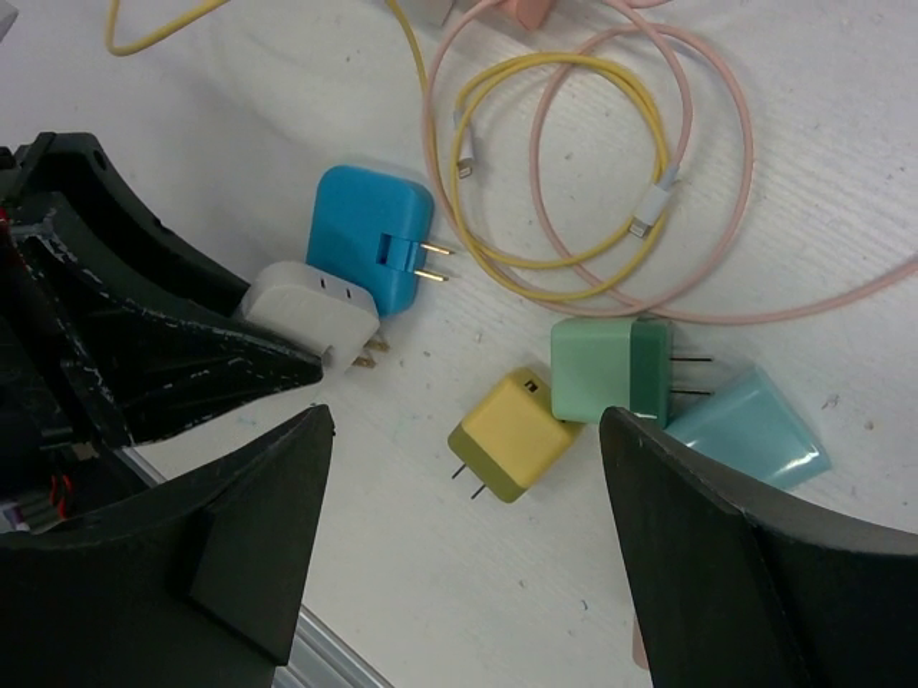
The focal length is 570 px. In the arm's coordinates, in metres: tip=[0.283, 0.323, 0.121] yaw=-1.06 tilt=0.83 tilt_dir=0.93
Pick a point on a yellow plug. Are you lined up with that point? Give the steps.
Yellow plug: pixel (511, 437)
Spot straight below the gripper: (552, 371)
Offset right in the image ≈ -0.017 m
Offset up in the image ≈ -0.029 m
Image right, in the arm's axes = (cos(yaw), sin(yaw)) = (cos(-1.06), sin(-1.06)) = (0.489, -0.872)
Image up, in the arm's axes = (-sin(yaw), cos(yaw)) = (0.872, 0.489)
Move = offset right · image right + offset up · image up = -0.017 · (0.489, -0.872) + (-0.029) · (0.872, 0.489) = (-0.034, 0.001) m
Goal = tip + move = (0.283, 0.323) + (-0.034, 0.001) = (0.249, 0.324) m
Length of the move = √((-0.034)² + 0.001²) = 0.034 m
Lined up (within 0.02 m)? 0.034 ≥ 0.02, so no
